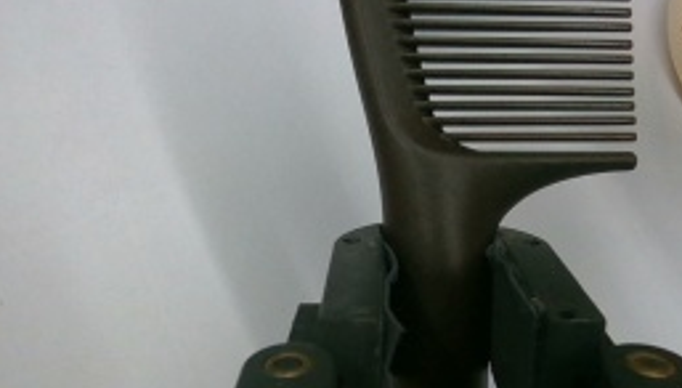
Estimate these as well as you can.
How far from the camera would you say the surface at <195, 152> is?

about 0.19 metres

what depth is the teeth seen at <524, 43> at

about 0.09 metres

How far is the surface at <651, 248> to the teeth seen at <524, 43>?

about 0.12 metres

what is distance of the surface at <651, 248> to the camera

about 0.18 metres

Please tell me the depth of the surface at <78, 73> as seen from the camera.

about 0.20 metres

